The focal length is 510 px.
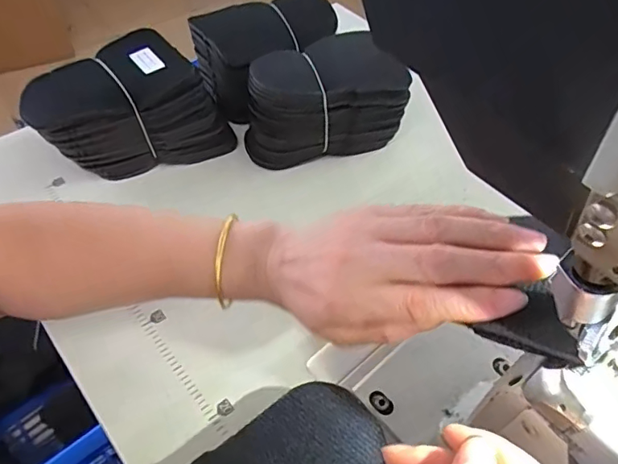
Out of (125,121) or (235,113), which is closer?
(125,121)

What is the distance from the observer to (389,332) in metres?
0.260

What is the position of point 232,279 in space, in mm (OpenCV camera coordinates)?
(-46, 29, 310)

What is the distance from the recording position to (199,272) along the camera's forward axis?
331 mm

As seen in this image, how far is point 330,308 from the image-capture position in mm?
255

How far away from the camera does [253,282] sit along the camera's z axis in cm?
30.5

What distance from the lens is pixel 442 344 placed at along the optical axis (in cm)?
37.4

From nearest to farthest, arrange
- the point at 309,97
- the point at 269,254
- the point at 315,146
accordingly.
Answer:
the point at 269,254, the point at 309,97, the point at 315,146

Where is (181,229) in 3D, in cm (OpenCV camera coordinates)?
(-8.1, -0.2, 32.7)

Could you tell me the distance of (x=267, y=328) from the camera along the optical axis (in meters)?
0.419

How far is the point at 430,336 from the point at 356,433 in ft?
0.335

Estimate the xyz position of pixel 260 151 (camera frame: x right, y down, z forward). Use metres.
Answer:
(-0.049, -0.083, 0.521)

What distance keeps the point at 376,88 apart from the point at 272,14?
175mm

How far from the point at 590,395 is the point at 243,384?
0.258 m

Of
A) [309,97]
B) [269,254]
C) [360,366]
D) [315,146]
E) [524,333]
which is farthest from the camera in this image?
[315,146]

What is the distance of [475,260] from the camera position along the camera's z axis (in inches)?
8.98

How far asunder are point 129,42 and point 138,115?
0.084 meters

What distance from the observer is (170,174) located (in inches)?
21.21

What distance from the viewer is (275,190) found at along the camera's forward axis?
1.882 feet

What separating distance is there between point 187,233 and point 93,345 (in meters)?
0.158

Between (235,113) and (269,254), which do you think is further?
(235,113)

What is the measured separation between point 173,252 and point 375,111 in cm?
25.9

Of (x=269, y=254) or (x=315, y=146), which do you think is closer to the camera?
(x=269, y=254)
